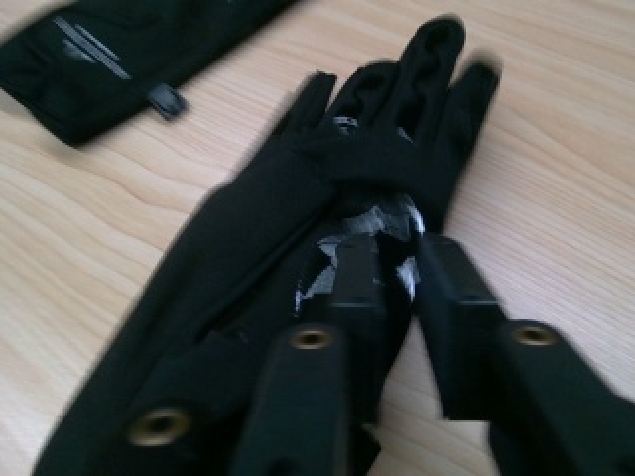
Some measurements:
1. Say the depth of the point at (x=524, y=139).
18.3 centimetres
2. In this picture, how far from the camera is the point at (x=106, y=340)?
16.2 centimetres
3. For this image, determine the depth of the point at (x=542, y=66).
20.4 centimetres
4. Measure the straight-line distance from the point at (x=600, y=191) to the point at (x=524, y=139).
3.8 centimetres
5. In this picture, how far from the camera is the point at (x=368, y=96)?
17.2 centimetres
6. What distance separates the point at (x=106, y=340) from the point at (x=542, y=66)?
22.8 centimetres
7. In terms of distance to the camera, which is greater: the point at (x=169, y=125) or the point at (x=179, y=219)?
the point at (x=169, y=125)
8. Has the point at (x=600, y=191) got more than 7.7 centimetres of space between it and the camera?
yes
